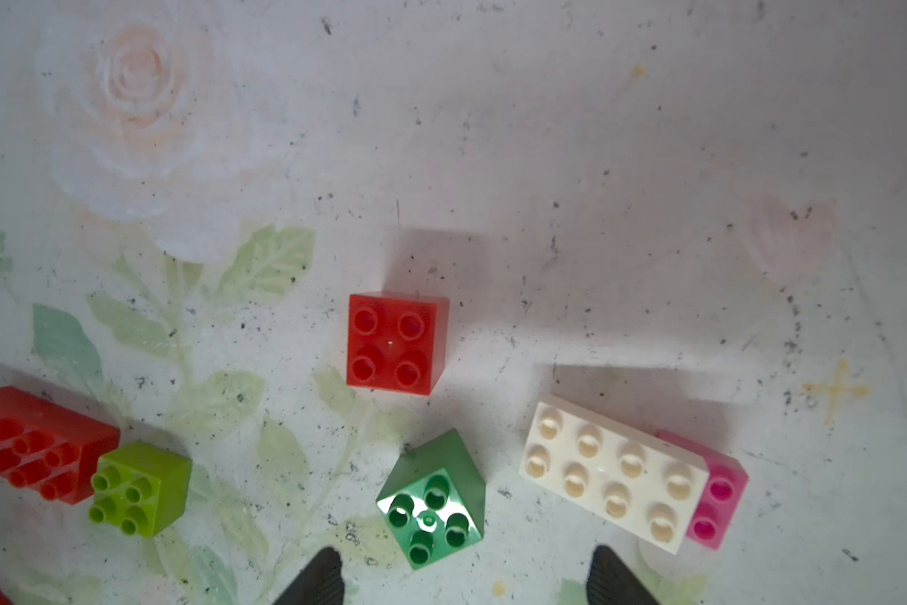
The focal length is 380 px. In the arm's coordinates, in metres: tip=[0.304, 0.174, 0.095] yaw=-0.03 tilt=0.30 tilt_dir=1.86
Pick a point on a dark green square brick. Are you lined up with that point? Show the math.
Dark green square brick: pixel (431, 504)
Where the gripper would land: (485, 428)
Offset right in the picture ≈ -0.018 m
Offset up in the picture ≈ -0.014 m
Picture right, in the arm's axes = (cos(yaw), sin(yaw)) = (cos(-0.03), sin(-0.03)) = (1.000, -0.030)
Picture up, in the arm's axes = (-sin(yaw), cos(yaw)) = (0.030, 1.000)
Move = offset right · picture right + offset up · picture up = -0.018 · (1.000, -0.030) + (-0.014) · (0.030, 1.000) = (-0.018, -0.013) m
Target = tip + move = (0.304, 0.174) + (-0.018, -0.013) = (0.286, 0.161) m
Length of the move = √((-0.018)² + (-0.013)²) = 0.022 m
Lined up (within 0.02 m)? 0.022 ≥ 0.02, so no
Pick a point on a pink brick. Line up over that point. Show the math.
Pink brick: pixel (718, 497)
Where the gripper would land: (485, 428)
Offset right in the picture ≈ 0.090 m
Offset up in the picture ≈ -0.010 m
Picture right, in the arm's axes = (cos(yaw), sin(yaw)) = (cos(-0.03), sin(-0.03)) = (1.000, -0.030)
Picture up, in the arm's axes = (-sin(yaw), cos(yaw)) = (0.030, 1.000)
Move = offset right · picture right + offset up · picture up = 0.090 · (1.000, -0.030) + (-0.010) · (0.030, 1.000) = (0.090, -0.013) m
Target = tip + move = (0.304, 0.174) + (0.090, -0.013) = (0.394, 0.161) m
Length of the move = √(0.090² + (-0.013)²) = 0.091 m
Lined up to begin with (within 0.02 m)? 0.091 ≥ 0.02, so no
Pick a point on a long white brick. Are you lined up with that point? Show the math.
Long white brick: pixel (612, 470)
Where the gripper would land: (485, 428)
Offset right in the picture ≈ 0.051 m
Offset up in the picture ≈ -0.001 m
Picture right, in the arm's axes = (cos(yaw), sin(yaw)) = (cos(-0.03), sin(-0.03)) = (1.000, -0.030)
Picture up, in the arm's axes = (-sin(yaw), cos(yaw)) = (0.030, 1.000)
Move = offset right · picture right + offset up · picture up = 0.051 · (1.000, -0.030) + (-0.001) · (0.030, 1.000) = (0.051, -0.003) m
Target = tip + move = (0.304, 0.174) + (0.051, -0.003) = (0.355, 0.171) m
Length of the move = √(0.051² + (-0.003)²) = 0.051 m
Lined up (within 0.02 m)? 0.051 ≥ 0.02, so no
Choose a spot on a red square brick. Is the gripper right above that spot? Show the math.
Red square brick: pixel (396, 343)
Where the gripper would land: (485, 428)
Offset right in the picture ≈ -0.031 m
Offset up in the picture ≈ 0.043 m
Picture right, in the arm's axes = (cos(yaw), sin(yaw)) = (cos(-0.03), sin(-0.03)) = (1.000, -0.030)
Picture up, in the arm's axes = (-sin(yaw), cos(yaw)) = (0.030, 1.000)
Move = offset right · picture right + offset up · picture up = -0.031 · (1.000, -0.030) + 0.043 · (0.030, 1.000) = (-0.030, 0.044) m
Target = tip + move = (0.304, 0.174) + (-0.030, 0.044) = (0.274, 0.218) m
Length of the move = √((-0.030)² + 0.044²) = 0.053 m
Lined up (within 0.02 m)? 0.053 ≥ 0.02, so no
